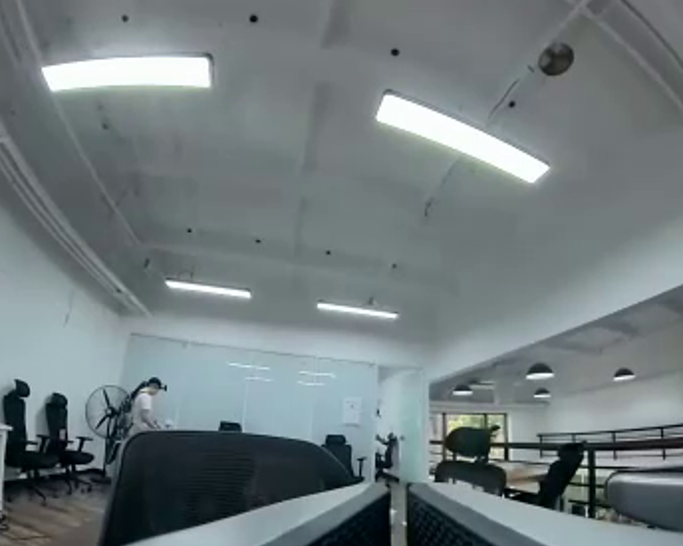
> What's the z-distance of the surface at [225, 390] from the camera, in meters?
Maybe 2.314 m.
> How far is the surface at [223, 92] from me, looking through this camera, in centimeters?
I'd estimate 122.1 cm.
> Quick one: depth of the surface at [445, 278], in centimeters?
251.8 cm from the camera.
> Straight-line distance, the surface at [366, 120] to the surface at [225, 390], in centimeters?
About 216.9 cm apart.
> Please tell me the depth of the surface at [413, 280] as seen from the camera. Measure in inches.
About 98.6 in from the camera.
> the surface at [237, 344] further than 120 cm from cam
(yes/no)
yes
